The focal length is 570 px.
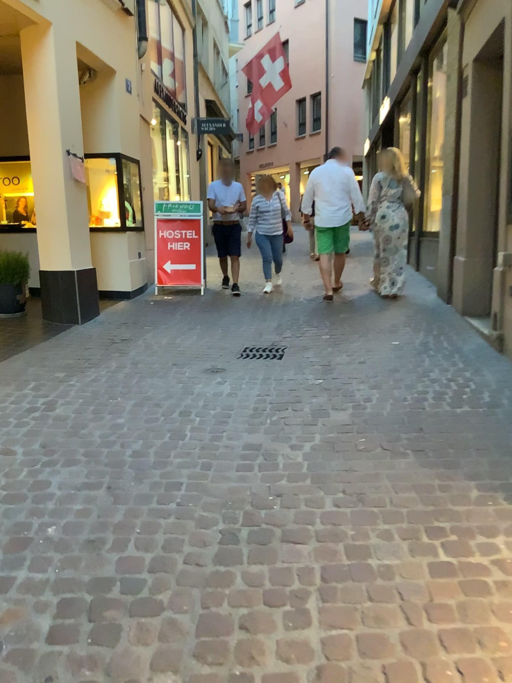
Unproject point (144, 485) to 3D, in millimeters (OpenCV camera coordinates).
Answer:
(-497, 679, 2535)

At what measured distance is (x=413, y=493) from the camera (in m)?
2.37

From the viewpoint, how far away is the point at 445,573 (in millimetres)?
1863

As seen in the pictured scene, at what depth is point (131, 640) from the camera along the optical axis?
1.66m

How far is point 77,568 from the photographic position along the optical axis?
1966 mm

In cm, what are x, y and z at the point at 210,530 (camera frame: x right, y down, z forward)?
(-17, 76, 219)

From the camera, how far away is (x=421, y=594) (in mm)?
1773

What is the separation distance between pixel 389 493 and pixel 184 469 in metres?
0.96

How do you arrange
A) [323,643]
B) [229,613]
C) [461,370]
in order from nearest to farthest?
[323,643]
[229,613]
[461,370]

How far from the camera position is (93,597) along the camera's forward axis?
1.83m

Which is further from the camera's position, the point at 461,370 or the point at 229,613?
the point at 461,370

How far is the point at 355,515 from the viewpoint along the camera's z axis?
224 cm

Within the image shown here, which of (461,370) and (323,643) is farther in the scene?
(461,370)

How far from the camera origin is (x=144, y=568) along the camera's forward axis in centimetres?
197

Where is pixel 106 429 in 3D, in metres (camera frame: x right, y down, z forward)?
(-0.82, 0.53, 3.13)

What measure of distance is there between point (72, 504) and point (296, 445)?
1.13 metres

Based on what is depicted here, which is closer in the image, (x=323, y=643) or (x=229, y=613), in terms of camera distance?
(x=323, y=643)

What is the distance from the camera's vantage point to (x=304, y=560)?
1.98 metres

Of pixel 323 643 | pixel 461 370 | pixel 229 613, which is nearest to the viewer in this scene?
pixel 323 643

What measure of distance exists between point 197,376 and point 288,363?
0.73 m

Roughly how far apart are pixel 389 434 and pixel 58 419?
1861 millimetres

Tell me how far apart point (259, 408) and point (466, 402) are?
1231mm

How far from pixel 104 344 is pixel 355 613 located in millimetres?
3687
